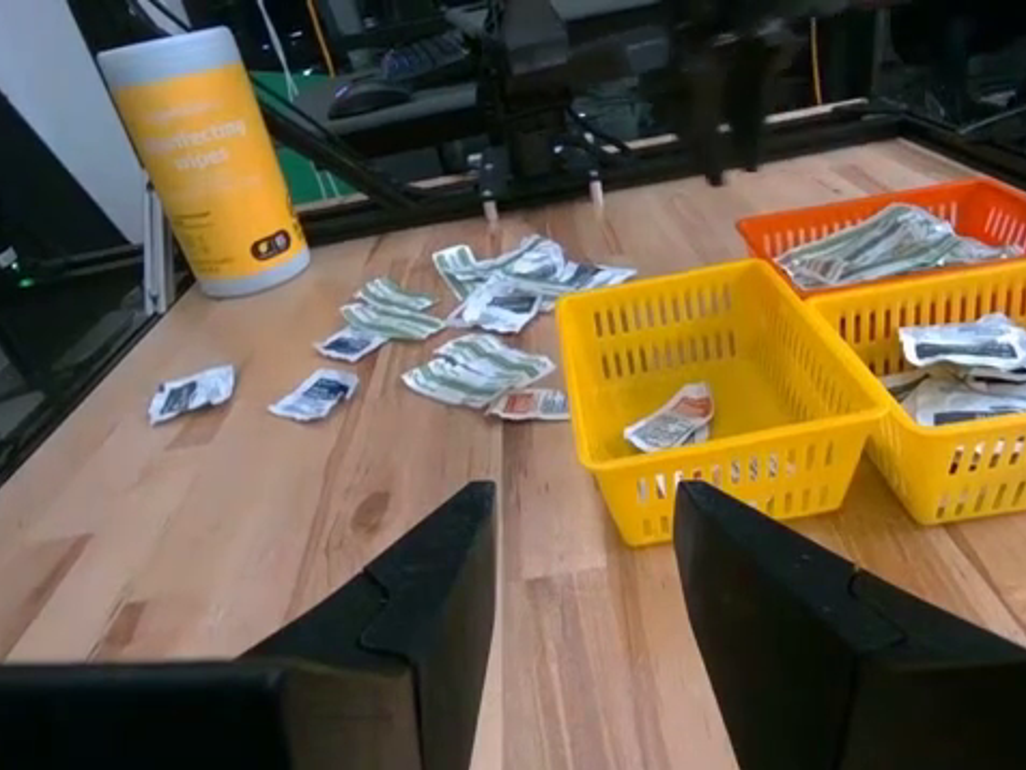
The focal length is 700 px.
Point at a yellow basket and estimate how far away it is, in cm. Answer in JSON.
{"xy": [715, 325], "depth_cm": 38.5}
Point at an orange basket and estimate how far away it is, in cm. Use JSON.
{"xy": [992, 214], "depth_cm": 40.2}
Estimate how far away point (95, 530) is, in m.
0.369
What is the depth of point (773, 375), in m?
0.355
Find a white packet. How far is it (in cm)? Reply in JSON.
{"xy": [203, 390], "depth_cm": 47.7}
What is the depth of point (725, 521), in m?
0.088
